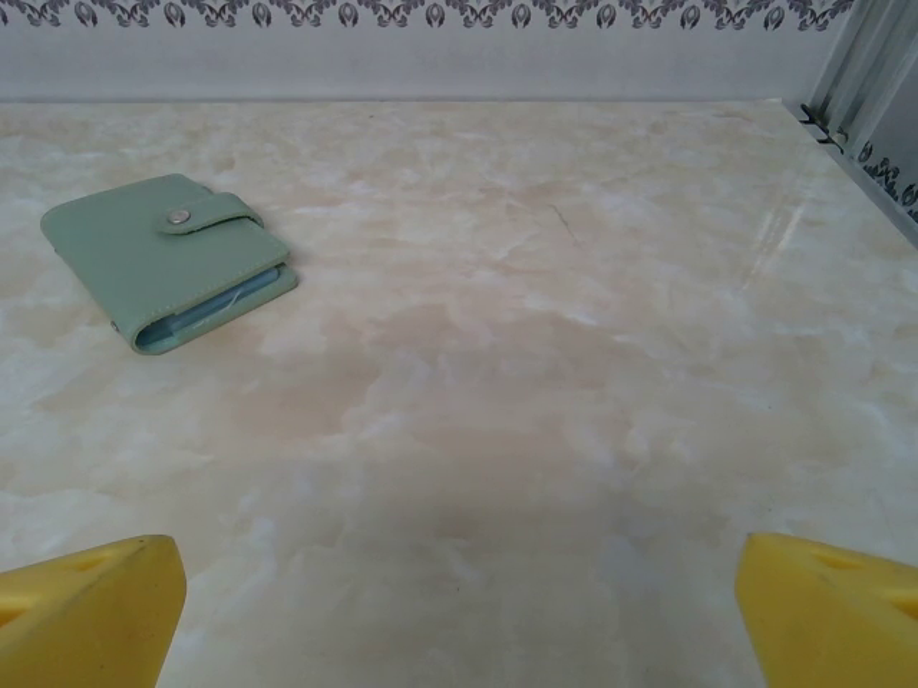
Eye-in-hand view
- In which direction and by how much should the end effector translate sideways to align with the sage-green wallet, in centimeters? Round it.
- 13cm to the left.
